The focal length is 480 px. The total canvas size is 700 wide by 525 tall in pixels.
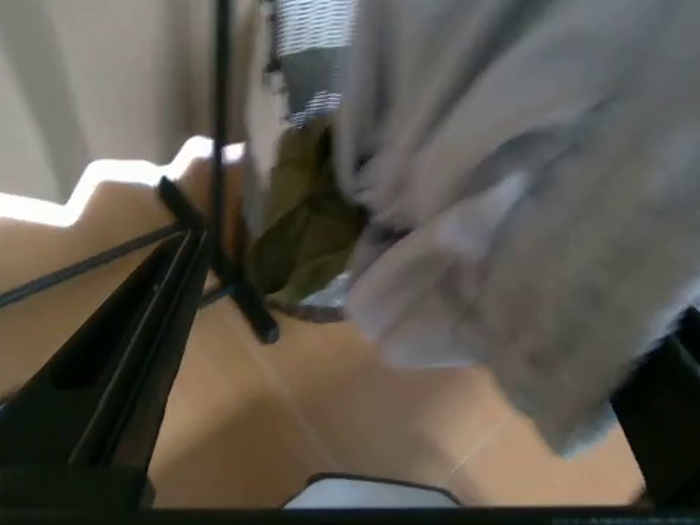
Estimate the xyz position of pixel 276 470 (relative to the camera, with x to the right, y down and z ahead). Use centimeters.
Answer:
(-11.4, 31.8, 72.6)

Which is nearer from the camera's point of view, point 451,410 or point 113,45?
point 113,45

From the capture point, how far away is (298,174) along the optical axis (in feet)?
1.43

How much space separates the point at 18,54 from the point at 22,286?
358mm

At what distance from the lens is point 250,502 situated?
0.69m

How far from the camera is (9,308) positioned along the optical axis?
29.55 inches

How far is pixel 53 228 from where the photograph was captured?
0.84 m

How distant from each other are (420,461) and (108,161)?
0.77 meters

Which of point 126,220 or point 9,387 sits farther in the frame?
point 126,220

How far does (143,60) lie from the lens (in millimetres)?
743

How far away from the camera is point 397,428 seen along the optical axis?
32.22 inches

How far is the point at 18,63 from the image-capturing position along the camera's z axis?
2.050 feet

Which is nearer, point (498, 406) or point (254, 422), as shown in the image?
point (254, 422)

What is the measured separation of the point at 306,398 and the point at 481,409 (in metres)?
0.33

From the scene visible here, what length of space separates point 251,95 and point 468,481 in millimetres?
695

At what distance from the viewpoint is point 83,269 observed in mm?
811

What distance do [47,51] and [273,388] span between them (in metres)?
0.60

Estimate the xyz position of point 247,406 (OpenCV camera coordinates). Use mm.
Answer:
(-167, 231, 767)

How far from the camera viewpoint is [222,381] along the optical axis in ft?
2.55

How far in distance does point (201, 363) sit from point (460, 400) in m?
0.47

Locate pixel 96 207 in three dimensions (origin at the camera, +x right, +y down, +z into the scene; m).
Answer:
(-0.474, -0.103, 0.884)
